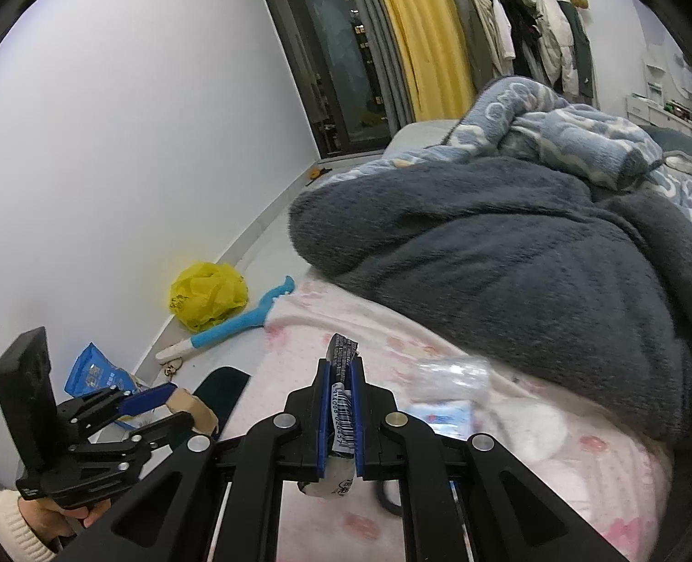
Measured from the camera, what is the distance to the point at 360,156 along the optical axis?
2153mm

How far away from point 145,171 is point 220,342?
78.7 cm

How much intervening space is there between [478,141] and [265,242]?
1297 mm

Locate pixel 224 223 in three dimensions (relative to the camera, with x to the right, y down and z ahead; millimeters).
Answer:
(-633, -304, 1359)

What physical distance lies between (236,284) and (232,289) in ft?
0.108

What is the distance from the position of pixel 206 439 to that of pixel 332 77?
8.084 ft

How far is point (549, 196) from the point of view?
0.896ft

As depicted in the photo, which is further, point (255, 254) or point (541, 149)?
point (255, 254)

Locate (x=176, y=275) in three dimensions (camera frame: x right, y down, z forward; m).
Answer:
(-0.746, -0.031, 1.086)

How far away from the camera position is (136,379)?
78.2cm

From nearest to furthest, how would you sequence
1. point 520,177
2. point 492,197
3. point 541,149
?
point 492,197 → point 520,177 → point 541,149

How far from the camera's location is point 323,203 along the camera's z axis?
0.317 m

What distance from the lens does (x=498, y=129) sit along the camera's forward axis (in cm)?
40.9

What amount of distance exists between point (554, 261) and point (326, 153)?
2435mm

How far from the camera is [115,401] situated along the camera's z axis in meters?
0.163

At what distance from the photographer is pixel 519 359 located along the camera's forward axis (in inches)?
7.78

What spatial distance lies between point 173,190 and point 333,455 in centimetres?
130.9

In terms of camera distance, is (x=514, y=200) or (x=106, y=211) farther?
(x=106, y=211)

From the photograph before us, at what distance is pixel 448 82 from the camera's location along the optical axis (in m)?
1.385

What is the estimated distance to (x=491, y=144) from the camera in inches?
16.77

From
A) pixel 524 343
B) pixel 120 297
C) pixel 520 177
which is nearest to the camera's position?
pixel 524 343

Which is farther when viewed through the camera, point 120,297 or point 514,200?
point 120,297

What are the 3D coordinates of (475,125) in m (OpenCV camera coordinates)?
(0.239, -0.288, 0.423)
